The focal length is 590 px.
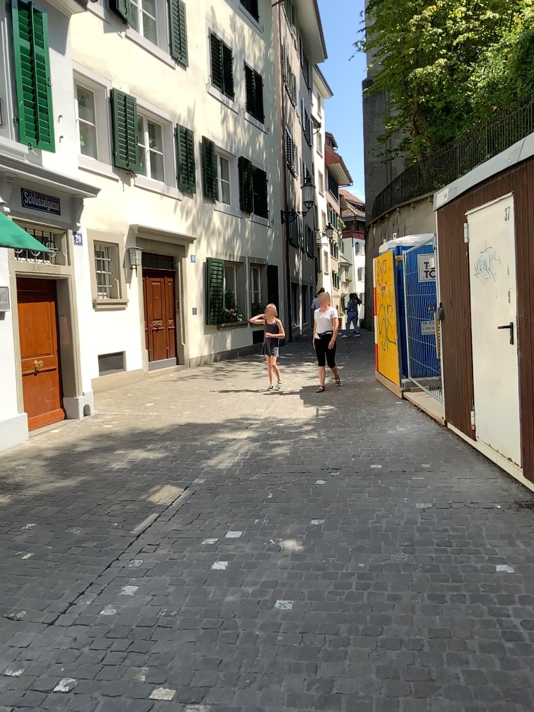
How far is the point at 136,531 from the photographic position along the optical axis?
13.3 ft

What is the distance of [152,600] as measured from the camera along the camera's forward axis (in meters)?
3.11

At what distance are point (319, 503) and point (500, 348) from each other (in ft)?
6.06

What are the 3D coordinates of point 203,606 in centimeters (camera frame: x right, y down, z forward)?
(-33, 129, 302)

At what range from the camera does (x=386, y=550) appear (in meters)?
3.51

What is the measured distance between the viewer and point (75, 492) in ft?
16.0

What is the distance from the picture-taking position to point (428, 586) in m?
3.05

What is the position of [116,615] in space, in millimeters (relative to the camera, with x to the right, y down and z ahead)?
(-765, 1319, 2996)

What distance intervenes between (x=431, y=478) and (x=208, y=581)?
7.23 feet

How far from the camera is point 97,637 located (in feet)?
9.20

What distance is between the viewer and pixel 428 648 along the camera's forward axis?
2.53m

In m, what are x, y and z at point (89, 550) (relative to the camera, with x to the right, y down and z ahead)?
(-1.14, 1.25, 3.77)

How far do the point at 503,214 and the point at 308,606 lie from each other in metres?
3.08

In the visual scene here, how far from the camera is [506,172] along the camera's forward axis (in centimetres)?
433

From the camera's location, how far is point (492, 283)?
4.68 m

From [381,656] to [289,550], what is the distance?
45.8 inches
